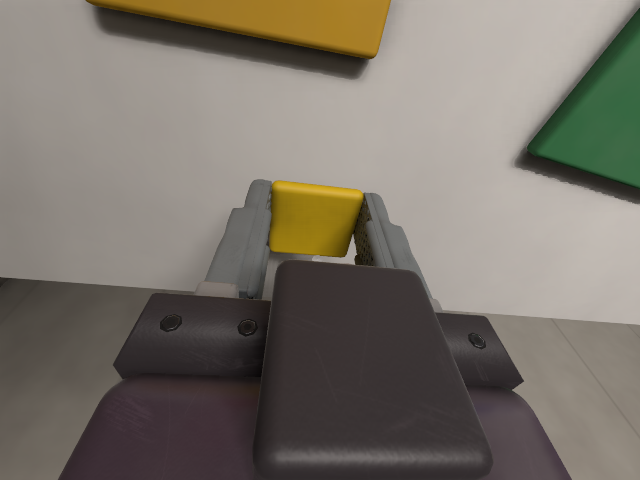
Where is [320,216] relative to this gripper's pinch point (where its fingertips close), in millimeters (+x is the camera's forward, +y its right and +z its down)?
(-5, 3, 6)

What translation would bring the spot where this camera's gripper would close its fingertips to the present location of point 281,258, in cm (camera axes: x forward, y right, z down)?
(11.8, -3.6, 3.7)

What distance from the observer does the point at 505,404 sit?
61mm

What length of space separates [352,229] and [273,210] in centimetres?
4.7

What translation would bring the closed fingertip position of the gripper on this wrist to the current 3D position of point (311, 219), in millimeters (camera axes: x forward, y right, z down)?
(-4, -2, 7)

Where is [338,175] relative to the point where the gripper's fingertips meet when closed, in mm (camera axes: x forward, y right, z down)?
(58, 17, -32)

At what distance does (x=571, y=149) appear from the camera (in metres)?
0.190

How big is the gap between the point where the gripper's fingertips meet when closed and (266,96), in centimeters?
8.2

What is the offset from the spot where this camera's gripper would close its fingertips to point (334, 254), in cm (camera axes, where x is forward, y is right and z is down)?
(1.5, 1.2, 2.8)

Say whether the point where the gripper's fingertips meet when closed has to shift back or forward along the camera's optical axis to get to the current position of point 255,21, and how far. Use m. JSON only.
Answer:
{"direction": "back", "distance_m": 0.018}

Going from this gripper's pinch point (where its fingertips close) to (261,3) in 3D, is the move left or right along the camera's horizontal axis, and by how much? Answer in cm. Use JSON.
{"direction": "left", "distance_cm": 2.6}

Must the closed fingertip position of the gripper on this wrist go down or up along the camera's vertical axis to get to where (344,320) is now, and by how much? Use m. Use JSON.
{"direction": "down", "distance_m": 0.032}

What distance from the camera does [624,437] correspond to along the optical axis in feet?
2.861

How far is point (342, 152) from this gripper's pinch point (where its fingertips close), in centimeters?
6.8

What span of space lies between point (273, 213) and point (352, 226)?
4.6cm

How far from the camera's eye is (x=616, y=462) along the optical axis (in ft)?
2.670

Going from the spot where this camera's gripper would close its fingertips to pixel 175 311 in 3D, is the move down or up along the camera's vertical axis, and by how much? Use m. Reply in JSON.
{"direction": "down", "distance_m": 0.036}

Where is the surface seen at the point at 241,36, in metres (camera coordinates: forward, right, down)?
(0.155, -0.044, -0.115)

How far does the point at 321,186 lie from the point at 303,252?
4.6 centimetres

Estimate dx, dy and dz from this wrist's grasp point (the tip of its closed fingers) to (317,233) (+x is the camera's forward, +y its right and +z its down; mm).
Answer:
(3, 1, 15)
